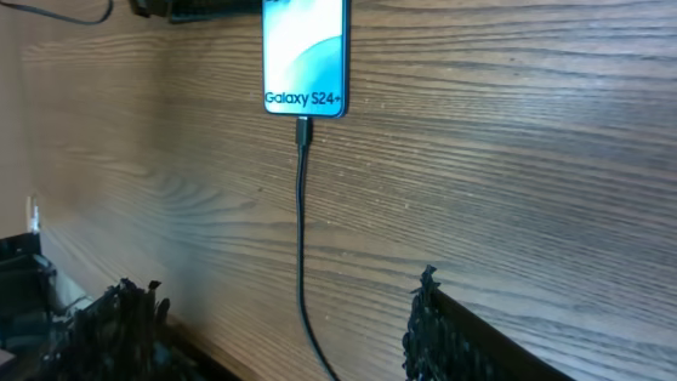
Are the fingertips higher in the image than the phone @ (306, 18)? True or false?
False.
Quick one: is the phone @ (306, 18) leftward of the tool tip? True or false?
False.
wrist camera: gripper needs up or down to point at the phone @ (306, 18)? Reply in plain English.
Shift up, then it points at the phone @ (306, 18).
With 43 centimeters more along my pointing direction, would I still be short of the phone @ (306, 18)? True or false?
False.
